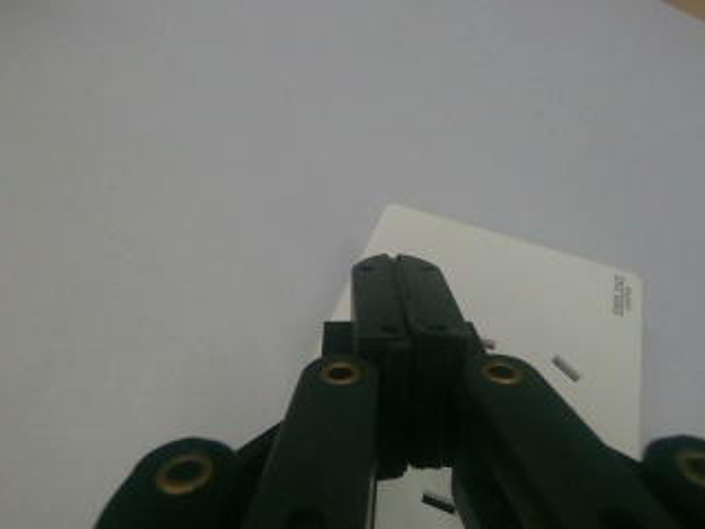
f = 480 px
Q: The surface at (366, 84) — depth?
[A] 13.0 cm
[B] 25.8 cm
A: B
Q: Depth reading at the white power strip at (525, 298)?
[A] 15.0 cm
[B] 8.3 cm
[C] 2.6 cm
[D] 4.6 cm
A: A
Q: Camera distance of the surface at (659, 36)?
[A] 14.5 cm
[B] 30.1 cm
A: B
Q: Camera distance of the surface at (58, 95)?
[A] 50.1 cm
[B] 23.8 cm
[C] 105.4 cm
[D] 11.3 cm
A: B
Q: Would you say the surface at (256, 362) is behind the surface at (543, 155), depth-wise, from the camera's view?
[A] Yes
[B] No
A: B
